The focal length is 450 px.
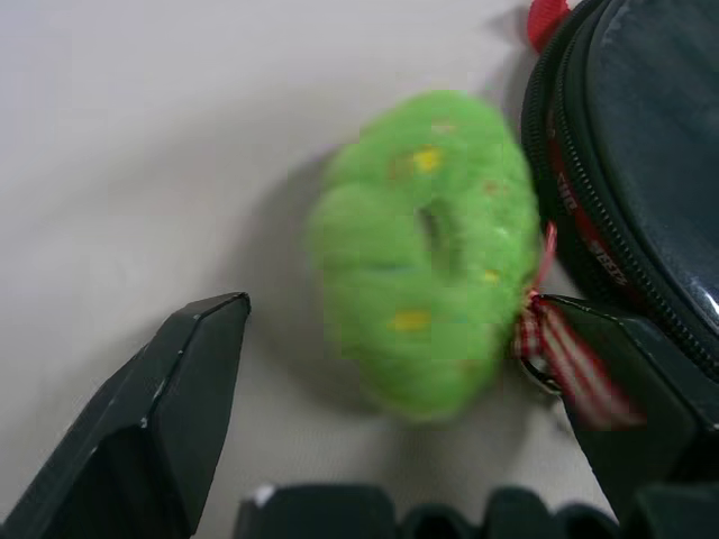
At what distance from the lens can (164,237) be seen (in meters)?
0.11

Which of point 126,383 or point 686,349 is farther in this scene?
point 686,349

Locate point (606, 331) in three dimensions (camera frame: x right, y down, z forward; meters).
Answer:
(0.041, 0.011, 0.075)

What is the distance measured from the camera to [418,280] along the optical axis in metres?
0.09

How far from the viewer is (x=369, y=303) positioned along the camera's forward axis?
0.274ft

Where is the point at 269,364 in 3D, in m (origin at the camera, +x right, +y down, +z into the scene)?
(-0.021, 0.022, 0.101)

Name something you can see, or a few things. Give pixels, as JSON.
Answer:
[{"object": "green ring toy", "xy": [422, 253]}]

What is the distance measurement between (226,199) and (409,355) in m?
0.07

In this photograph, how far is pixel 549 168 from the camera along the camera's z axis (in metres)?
0.12

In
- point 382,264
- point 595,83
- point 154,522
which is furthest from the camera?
point 595,83

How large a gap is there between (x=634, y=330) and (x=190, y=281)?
0.09 m

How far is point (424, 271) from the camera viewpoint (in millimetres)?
87

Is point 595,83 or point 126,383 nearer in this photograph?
point 126,383

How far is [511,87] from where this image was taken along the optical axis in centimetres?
15.0

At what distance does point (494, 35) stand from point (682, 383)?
14.1 cm

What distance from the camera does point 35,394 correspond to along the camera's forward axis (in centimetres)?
9.4

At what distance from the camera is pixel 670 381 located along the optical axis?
2.45 inches
